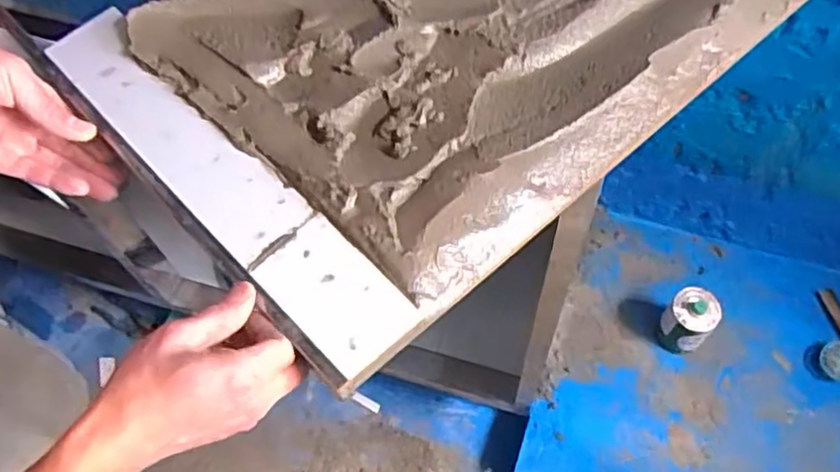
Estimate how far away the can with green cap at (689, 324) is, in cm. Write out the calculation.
Endpoints: (711, 292), (665, 349)
Actual size ≈ 14.6 cm
Size in pixels = √((711 − 665)² + (349 − 292)²) = 73 px
Focal length ≈ 650 px
Depth = focal length × actual size ÷ size in pixels = 650 × 14.6 ÷ 73 = 130.0 cm
